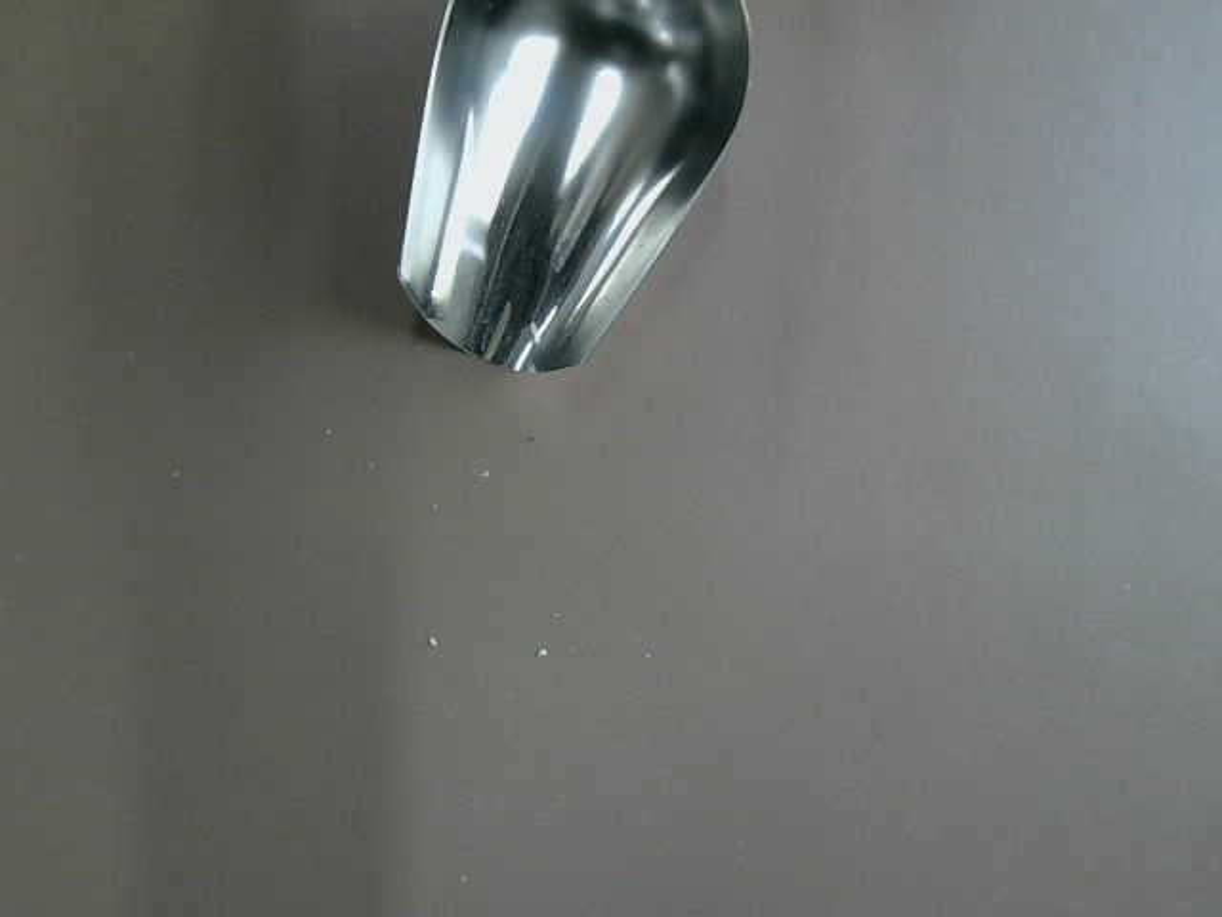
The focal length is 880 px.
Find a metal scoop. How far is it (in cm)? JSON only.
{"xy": [575, 172], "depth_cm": 28.8}
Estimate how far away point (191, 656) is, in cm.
31.1
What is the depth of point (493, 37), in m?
0.277
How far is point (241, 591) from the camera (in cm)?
31.2
